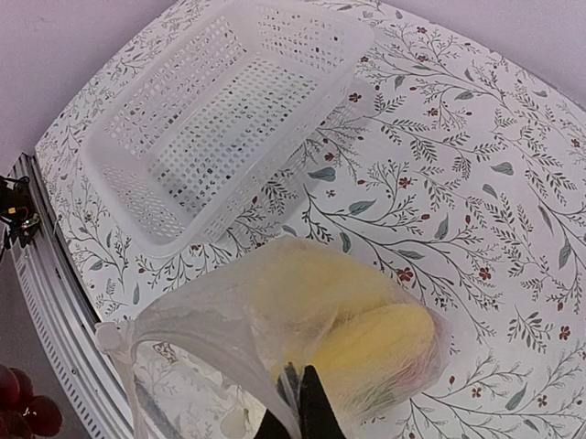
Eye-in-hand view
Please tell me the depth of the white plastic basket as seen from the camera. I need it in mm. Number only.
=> 434
